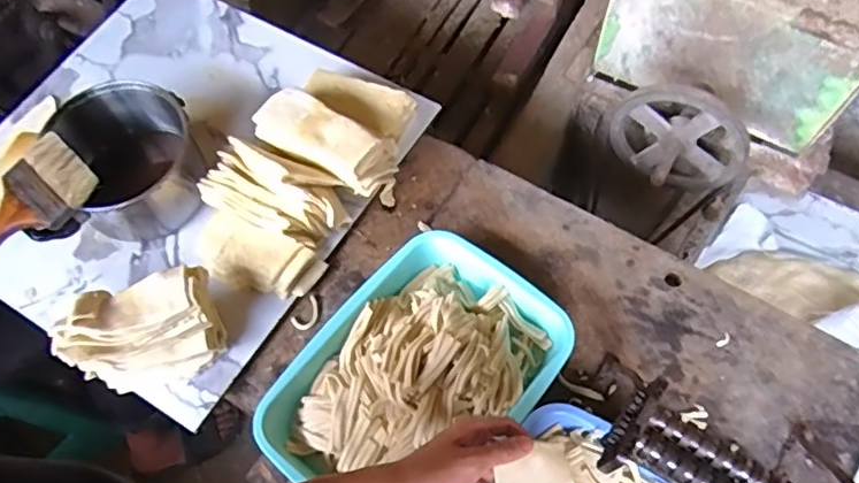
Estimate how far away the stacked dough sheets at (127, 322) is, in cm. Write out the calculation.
Edges: (53, 353), (216, 308)
Physical size ≈ 17.5 cm
Size in the image = √((216 − 53)² + (353 − 308)²) = 169 px
Focal length ≈ 640 px
Distance from the camera = focal length × physical size / size in the image = 640 × 17.5 / 169 = 66.3 cm
